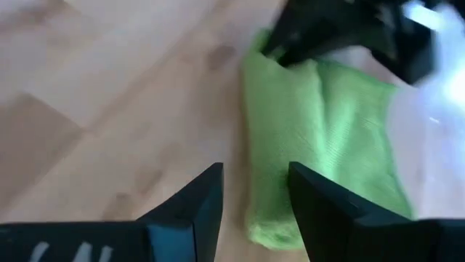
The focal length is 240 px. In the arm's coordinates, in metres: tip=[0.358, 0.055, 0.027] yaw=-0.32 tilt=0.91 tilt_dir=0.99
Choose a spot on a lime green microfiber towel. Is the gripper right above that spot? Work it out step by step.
Lime green microfiber towel: pixel (317, 102)
Going straight down, the gripper lands at: (233, 191)
Gap right in the image ≈ 0.046 m
Gap up in the image ≈ 0.053 m
Image right, in the arm's axes = (cos(yaw), sin(yaw)) = (cos(-0.32), sin(-0.32)) = (0.949, -0.315)
Image up, in the arm's axes = (-sin(yaw), cos(yaw)) = (0.315, 0.949)
Move = gap right × image right + gap up × image up = 0.046 × (0.949, -0.315) + 0.053 × (0.315, 0.949) = (0.060, 0.036) m
Target = tip + move = (0.358, 0.055) + (0.060, 0.036) = (0.418, 0.091) m
Distance to move = √(0.060² + 0.036²) = 0.070 m
Lined up (within 0.02 m)? 0.070 ≥ 0.02, so no
